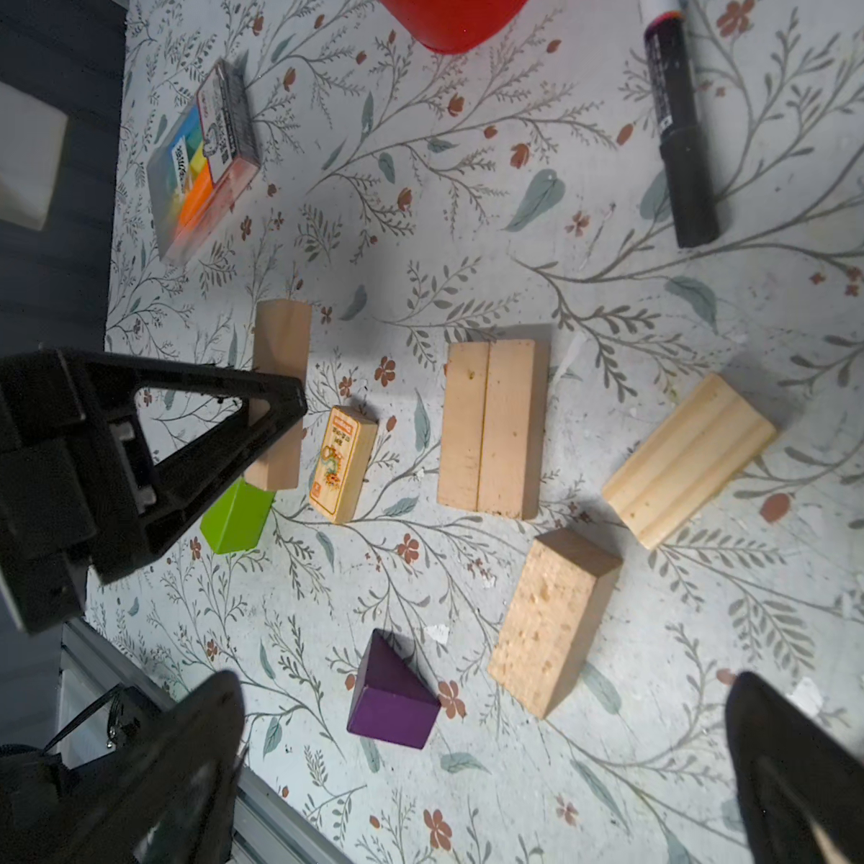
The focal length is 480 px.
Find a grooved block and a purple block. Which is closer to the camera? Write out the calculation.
Grooved block: pixel (714, 433), depth ≈ 16.8 cm
Purple block: pixel (392, 712), depth ≈ 24.6 cm
Compare the depths: 16.8 < 24.6
Closer: grooved block
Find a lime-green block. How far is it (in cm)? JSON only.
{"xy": [234, 520], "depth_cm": 32.7}
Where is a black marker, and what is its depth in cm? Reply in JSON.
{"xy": [666, 52], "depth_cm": 18.1}
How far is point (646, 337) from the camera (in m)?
0.197
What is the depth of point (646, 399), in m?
0.196
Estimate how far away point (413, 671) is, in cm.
26.2
